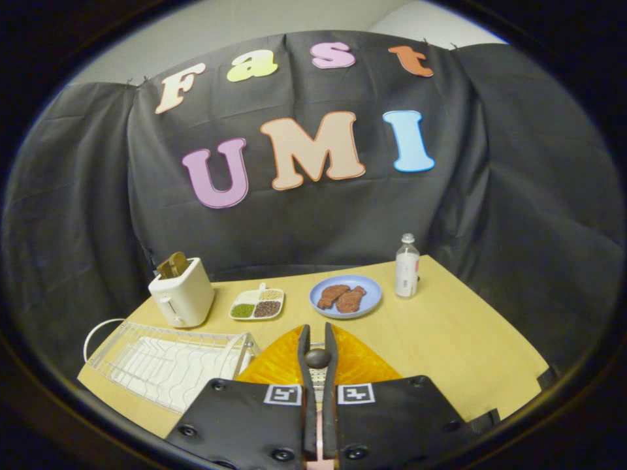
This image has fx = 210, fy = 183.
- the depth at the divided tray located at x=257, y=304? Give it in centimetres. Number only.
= 56.5
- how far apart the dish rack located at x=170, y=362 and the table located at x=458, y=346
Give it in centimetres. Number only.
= 64.5
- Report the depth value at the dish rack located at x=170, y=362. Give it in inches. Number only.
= 12.8
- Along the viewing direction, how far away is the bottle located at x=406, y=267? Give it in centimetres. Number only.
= 48.3
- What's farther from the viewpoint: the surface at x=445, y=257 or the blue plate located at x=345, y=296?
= surface at x=445, y=257
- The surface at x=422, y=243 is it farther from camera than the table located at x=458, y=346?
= yes
